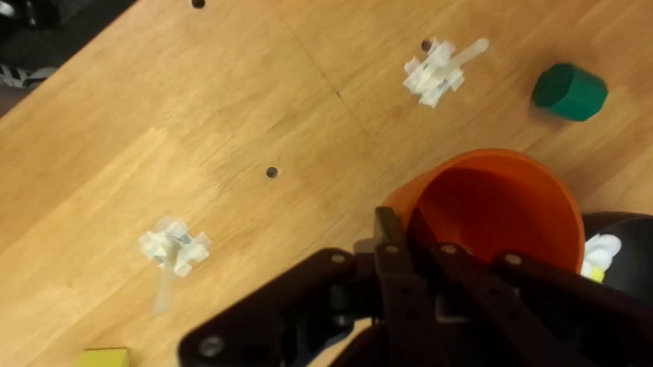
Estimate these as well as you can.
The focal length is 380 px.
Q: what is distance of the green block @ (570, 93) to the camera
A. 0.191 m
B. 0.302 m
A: B
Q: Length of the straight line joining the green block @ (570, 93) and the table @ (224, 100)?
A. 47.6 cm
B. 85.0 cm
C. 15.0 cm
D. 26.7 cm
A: D
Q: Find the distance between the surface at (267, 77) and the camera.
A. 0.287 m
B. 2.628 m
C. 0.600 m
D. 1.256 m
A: A
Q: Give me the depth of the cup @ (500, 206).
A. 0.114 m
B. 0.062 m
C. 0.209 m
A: C
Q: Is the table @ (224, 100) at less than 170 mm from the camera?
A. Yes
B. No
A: B
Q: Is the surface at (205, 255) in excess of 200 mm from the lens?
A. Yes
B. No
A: A
